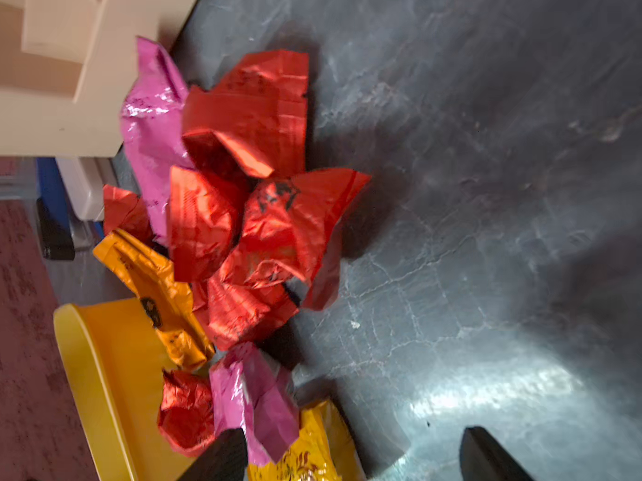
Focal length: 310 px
If the orange-yellow packet seen at (x=318, y=477) got shoved toward the pink packet seen at (x=157, y=96), would it move to the right from the camera's view? no
A scan reads the image's pixels row by row starting from the top. Which does it reach first, the orange-yellow packet seen at (x=318, y=477) or the pink packet seen at (x=157, y=96)? the pink packet
From the camera's view, to catch the orange-yellow packet seen at (x=318, y=477) before it topples sideways into the pink packet seen at (x=157, y=96), put the support on its left or right side? left
